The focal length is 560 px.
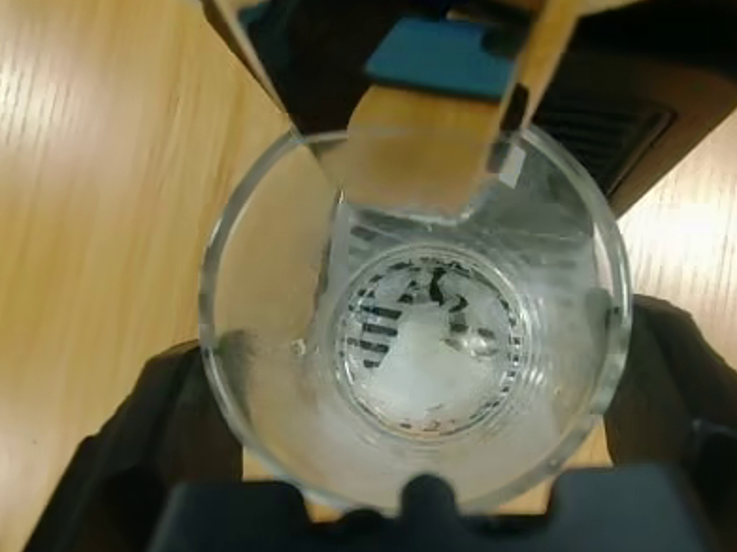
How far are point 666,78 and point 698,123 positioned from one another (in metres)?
0.016

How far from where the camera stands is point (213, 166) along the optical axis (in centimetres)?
22.9

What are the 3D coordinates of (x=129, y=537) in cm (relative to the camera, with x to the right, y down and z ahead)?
(-3.5, 3.8, 8.0)

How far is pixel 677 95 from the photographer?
0.286 ft

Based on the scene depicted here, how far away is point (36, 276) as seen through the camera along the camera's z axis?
234mm

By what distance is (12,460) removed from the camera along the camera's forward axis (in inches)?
8.75

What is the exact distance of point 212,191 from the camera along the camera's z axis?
22.8 centimetres

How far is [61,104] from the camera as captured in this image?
24.5 centimetres

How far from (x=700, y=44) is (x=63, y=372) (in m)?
0.230

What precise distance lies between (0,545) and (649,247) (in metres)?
0.269

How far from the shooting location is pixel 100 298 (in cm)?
22.8

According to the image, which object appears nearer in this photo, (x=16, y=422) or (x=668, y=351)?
(x=668, y=351)

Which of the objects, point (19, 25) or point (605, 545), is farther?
point (19, 25)

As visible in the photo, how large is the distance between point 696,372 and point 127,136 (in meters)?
0.222

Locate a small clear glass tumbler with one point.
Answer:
(421, 326)

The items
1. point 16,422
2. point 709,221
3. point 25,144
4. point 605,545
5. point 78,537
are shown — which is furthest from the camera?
point 25,144

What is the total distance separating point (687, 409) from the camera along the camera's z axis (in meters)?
0.076

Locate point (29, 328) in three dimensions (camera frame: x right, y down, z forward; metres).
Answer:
(-0.132, 0.022, 0.231)
